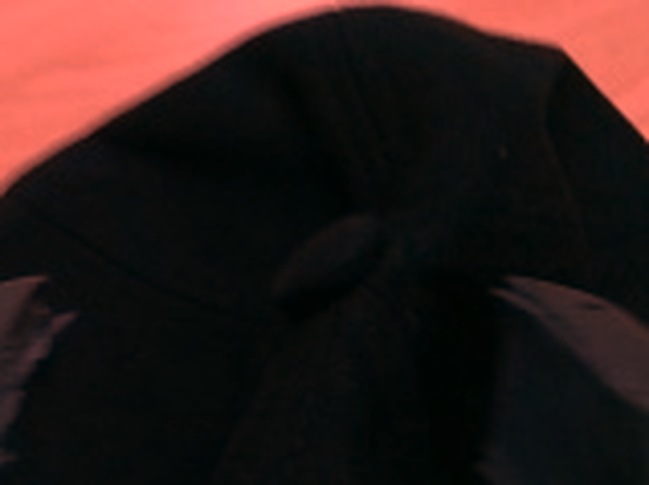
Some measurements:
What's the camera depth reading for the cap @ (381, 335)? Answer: 14 cm.
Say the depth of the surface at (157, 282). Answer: 17 cm.
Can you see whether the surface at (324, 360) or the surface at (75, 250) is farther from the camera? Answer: The surface at (75, 250).
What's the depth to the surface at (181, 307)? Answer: 17 cm.
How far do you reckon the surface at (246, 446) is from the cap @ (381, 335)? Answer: 3 cm.
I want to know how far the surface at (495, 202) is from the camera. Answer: 16 cm.
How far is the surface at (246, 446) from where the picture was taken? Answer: 14 cm.
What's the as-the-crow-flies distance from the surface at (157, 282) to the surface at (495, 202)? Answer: 6 cm.
